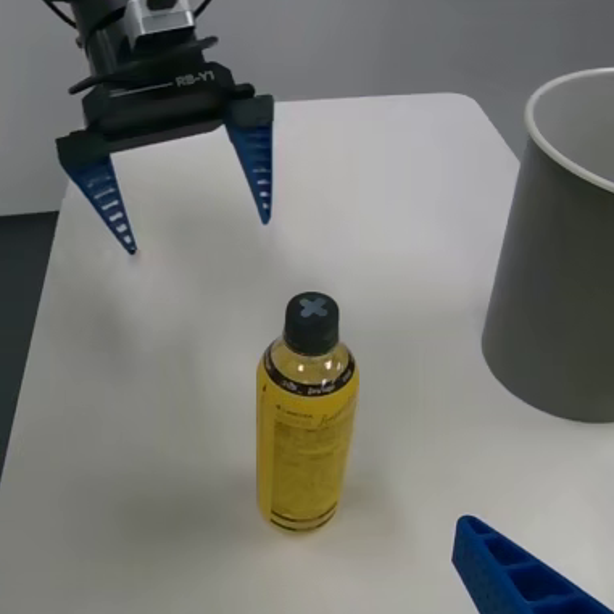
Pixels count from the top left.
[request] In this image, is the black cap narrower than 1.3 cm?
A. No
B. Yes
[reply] A
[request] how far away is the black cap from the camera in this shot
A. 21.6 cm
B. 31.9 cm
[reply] B
